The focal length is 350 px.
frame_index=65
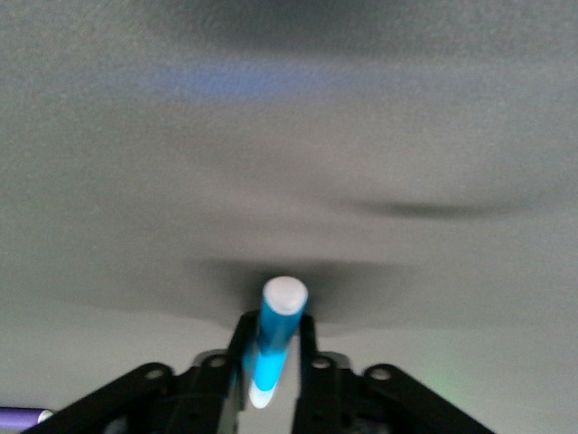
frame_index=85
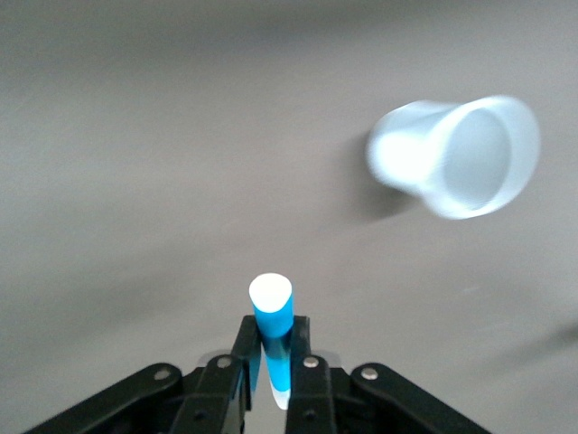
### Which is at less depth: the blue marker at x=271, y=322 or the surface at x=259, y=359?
The blue marker at x=271, y=322.

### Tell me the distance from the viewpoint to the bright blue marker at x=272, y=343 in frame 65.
14.2 cm.

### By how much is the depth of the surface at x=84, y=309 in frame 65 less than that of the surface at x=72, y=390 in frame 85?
18.4 cm.

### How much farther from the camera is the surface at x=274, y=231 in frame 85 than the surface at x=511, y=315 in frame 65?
20.5 cm.

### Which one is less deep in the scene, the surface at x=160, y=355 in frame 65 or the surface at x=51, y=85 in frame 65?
The surface at x=51, y=85 in frame 65.

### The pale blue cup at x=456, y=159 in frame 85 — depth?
33.6 cm.

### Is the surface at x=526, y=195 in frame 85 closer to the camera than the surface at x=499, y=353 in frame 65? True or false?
False.

